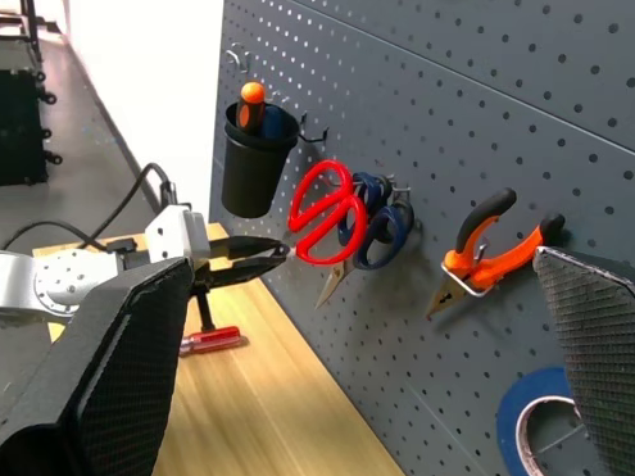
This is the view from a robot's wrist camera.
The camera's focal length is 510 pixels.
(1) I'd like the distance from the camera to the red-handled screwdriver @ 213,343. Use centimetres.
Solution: 64.2
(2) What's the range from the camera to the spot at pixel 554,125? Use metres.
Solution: 0.335
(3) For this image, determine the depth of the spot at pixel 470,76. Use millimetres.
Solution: 389
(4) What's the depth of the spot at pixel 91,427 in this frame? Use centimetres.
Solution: 6.3
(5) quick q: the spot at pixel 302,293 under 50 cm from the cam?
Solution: Nope
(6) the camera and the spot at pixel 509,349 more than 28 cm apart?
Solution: Yep
